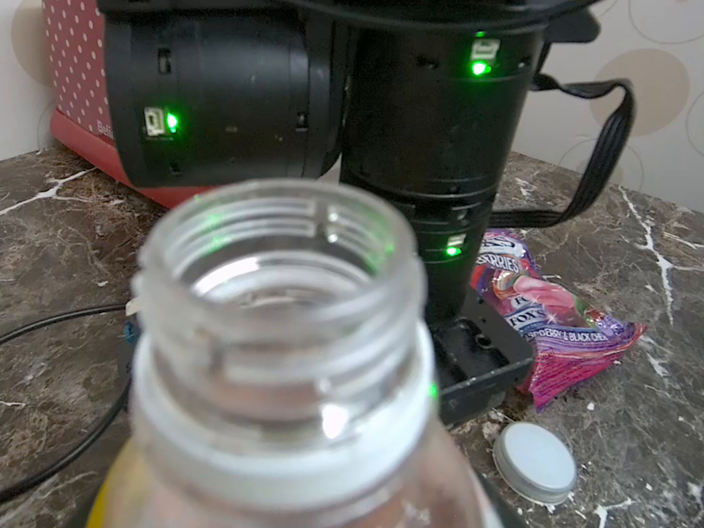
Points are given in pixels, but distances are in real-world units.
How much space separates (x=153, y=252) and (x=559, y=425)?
0.300 metres

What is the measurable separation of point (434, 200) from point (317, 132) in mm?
46

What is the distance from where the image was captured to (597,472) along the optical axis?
0.292m

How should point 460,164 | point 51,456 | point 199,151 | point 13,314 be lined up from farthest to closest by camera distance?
point 13,314 → point 51,456 → point 460,164 → point 199,151

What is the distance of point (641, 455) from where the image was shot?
0.307m

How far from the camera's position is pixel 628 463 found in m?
0.301

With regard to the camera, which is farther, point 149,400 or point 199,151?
point 199,151

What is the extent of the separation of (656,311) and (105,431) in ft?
1.424

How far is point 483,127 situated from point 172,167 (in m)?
0.091

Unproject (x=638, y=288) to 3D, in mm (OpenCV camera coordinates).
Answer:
(252, 18, 450)

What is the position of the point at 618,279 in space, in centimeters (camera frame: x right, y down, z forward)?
(23.9, 1.1, 45.7)

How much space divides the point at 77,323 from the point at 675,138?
72.1cm

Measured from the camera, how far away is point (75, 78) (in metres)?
0.405

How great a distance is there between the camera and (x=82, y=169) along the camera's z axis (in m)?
0.447

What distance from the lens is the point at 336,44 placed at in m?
0.122

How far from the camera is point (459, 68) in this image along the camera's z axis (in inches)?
5.02

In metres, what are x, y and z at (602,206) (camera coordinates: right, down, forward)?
(0.287, -0.066, 0.573)

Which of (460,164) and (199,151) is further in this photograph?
(460,164)

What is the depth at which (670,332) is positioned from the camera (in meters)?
0.408

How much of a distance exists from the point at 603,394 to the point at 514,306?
80 millimetres

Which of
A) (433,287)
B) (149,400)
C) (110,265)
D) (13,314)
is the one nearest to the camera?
(149,400)

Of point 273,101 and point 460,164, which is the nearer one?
point 273,101

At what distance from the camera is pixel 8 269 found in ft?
1.047
